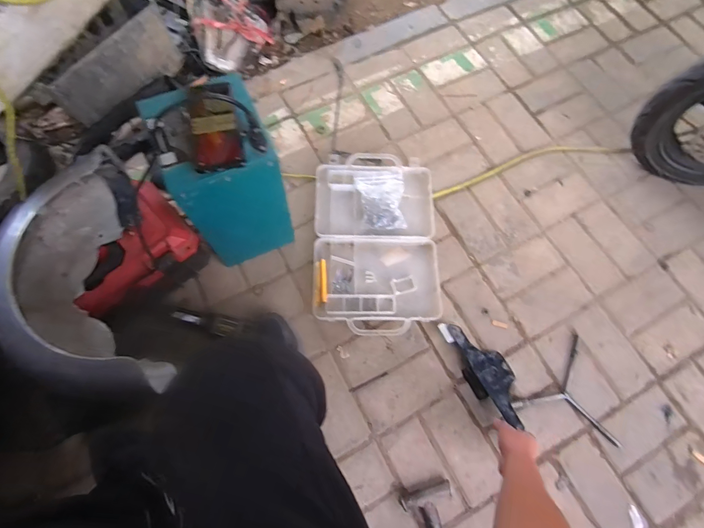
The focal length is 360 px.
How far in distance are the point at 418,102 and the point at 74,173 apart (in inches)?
32.44

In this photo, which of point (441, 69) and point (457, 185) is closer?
point (457, 185)

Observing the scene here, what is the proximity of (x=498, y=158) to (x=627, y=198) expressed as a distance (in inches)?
13.24

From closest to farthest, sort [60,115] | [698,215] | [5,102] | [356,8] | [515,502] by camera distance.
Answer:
1. [515,502]
2. [5,102]
3. [698,215]
4. [60,115]
5. [356,8]

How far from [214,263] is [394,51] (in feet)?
2.666

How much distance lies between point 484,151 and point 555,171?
0.189 m

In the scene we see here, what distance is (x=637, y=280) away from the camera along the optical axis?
0.830 m

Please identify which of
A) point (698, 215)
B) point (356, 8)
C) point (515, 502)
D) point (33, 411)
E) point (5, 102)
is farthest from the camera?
point (356, 8)

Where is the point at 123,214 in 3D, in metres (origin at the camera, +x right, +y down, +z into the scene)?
(-0.431, -0.093, 0.671)

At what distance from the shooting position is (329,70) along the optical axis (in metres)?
1.043

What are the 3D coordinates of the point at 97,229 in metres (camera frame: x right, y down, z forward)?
(-0.465, -0.062, 0.649)

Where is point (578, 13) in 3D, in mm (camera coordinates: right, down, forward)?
(703, -776, 1134)

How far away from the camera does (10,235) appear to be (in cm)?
52.5

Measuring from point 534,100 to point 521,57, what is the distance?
5.81 inches

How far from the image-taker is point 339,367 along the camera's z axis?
29.91 inches

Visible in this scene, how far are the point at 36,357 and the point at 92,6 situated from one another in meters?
0.598

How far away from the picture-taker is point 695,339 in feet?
2.589

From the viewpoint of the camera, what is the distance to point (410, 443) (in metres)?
0.719

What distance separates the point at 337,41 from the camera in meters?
1.086

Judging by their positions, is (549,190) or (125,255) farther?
(549,190)

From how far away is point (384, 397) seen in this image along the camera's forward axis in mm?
745

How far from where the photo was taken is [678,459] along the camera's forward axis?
0.717 m

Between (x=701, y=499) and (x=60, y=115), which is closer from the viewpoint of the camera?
(x=701, y=499)
